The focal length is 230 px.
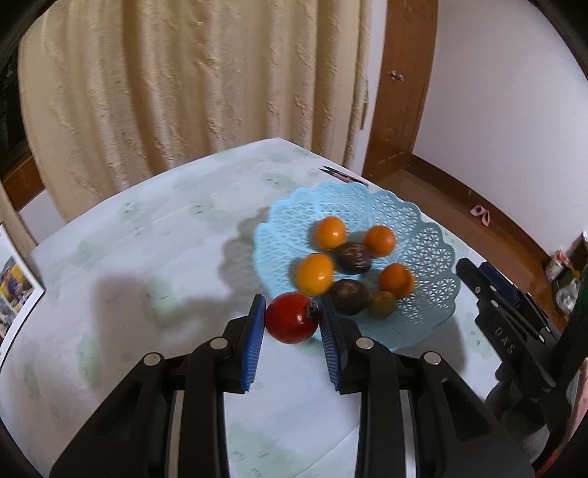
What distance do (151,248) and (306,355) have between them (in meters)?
0.236

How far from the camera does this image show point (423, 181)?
1.982 metres

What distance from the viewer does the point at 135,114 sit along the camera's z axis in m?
0.433

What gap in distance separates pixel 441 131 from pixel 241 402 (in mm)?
2451

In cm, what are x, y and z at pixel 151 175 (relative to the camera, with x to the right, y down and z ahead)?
(-43.5, -20.8, 58.4)

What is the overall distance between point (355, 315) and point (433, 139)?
2.335m

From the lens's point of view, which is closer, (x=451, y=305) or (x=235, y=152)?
(x=451, y=305)

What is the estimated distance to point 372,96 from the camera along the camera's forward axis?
3.600 feet

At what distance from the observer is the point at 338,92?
0.725 m

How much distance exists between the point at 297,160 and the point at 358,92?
2.008 feet

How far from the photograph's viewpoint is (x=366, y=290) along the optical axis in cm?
20.9

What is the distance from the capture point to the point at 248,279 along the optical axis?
24.2 cm

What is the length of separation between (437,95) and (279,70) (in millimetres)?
1907

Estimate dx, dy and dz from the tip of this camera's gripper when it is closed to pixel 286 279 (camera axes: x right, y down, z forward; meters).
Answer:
(-0.005, 0.002, 0.091)

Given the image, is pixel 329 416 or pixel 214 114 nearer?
pixel 329 416

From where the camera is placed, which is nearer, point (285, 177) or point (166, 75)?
point (285, 177)

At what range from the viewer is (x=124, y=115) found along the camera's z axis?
41.2 cm

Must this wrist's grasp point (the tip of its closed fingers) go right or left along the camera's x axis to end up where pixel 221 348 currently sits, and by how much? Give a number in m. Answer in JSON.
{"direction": "left", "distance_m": 0.026}

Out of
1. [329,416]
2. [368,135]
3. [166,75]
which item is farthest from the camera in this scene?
[368,135]

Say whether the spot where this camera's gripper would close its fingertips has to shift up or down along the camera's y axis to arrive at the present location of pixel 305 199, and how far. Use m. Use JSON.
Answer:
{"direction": "up", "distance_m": 0.088}

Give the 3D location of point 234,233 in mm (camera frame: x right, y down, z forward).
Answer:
(-75, -12, 290)

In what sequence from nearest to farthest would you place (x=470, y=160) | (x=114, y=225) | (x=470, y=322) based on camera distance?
(x=470, y=322) < (x=114, y=225) < (x=470, y=160)

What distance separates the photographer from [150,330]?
189mm

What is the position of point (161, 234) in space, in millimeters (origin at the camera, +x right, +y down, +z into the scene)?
(-186, -11, 283)

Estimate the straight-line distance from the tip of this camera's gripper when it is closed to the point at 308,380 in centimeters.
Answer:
9.4

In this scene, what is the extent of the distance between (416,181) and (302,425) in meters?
2.331

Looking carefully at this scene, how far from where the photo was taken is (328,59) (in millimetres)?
630
